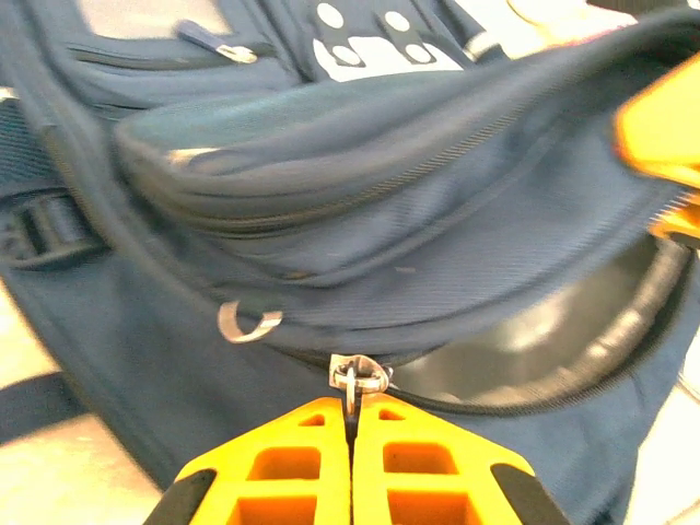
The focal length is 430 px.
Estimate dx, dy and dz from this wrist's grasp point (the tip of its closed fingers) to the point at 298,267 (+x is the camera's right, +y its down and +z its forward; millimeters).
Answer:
(-11, -33, 1)

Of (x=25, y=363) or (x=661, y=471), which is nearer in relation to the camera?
(x=25, y=363)

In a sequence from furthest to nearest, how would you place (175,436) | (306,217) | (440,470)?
(175,436) > (306,217) > (440,470)

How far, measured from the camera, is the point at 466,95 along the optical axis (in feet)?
0.317

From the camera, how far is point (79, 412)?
0.195m

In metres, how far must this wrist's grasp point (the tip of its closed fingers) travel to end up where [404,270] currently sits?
0.034

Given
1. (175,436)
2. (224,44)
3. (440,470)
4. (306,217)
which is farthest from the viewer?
(224,44)

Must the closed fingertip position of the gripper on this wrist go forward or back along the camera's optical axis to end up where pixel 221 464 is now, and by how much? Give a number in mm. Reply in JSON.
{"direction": "back", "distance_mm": 29}

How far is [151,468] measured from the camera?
0.164 m

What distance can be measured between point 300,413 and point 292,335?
0.74 inches

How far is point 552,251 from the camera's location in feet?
0.306

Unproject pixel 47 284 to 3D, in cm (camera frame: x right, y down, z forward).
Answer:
(-12.8, 1.1, 18.2)

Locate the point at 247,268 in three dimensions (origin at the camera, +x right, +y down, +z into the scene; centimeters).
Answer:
(-2.3, 0.2, 10.1)

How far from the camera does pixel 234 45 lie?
251 mm

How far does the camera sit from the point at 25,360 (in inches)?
7.79

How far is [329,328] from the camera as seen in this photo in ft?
0.300

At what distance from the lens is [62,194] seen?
7.60 inches

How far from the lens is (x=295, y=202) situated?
0.091 metres

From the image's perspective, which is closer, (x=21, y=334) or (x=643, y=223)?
(x=643, y=223)

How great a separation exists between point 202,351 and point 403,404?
122mm

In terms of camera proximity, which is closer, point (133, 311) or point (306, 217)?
point (306, 217)

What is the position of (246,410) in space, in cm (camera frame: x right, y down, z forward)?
(-4.0, 6.2, 17.4)

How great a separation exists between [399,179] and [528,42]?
0.521 m

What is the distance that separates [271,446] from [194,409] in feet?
0.394

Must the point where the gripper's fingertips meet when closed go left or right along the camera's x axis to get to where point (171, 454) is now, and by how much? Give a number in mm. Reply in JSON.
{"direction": "left", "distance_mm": 70}

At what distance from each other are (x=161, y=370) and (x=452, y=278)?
14.1 centimetres

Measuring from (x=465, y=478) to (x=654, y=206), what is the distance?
0.268ft
